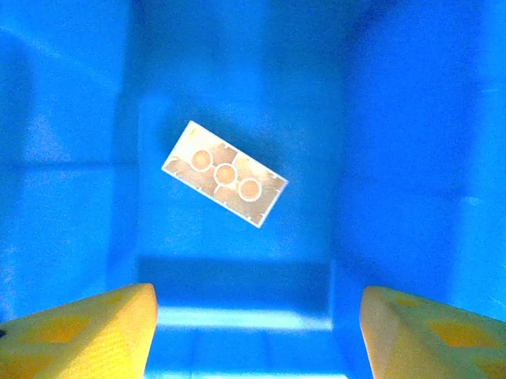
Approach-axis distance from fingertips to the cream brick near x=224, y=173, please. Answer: Roughly 3.6 inches.
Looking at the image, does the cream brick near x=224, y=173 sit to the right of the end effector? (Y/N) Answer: N
